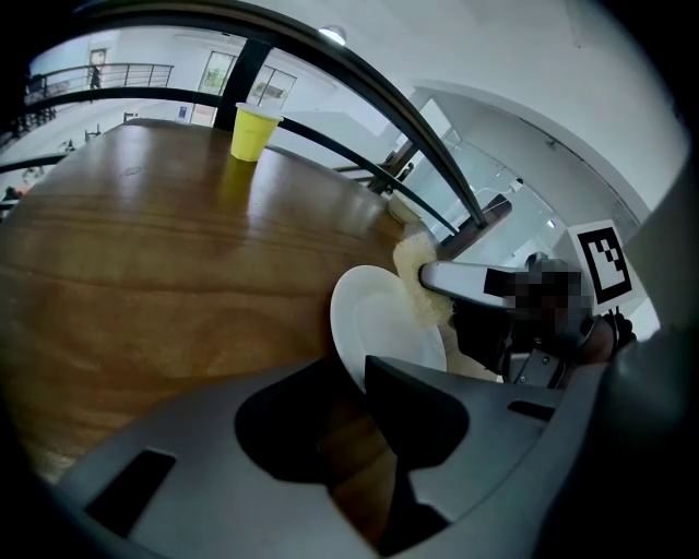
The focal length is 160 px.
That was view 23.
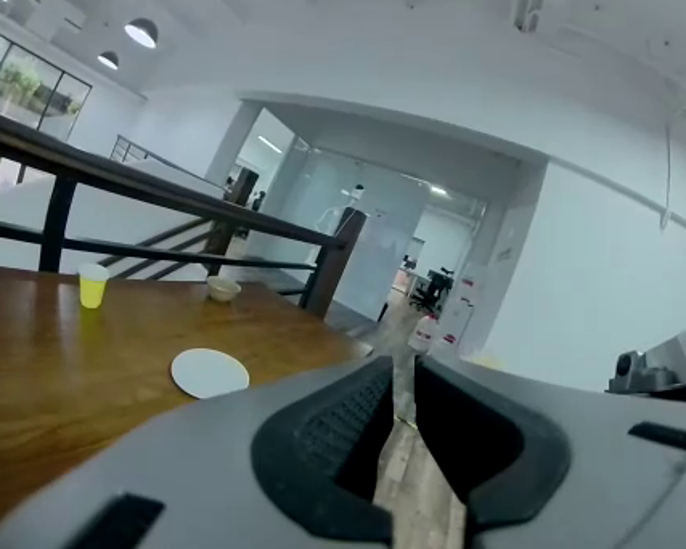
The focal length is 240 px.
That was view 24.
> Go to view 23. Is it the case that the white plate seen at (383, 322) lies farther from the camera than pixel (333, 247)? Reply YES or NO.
NO
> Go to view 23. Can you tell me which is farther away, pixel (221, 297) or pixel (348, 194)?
Pixel (348, 194), by depth.
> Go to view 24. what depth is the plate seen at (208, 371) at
The camera is 0.503 meters from the plate seen at (208, 371).
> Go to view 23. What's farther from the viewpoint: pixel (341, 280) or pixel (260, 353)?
It would be pixel (341, 280).
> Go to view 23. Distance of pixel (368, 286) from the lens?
About 0.175 meters.
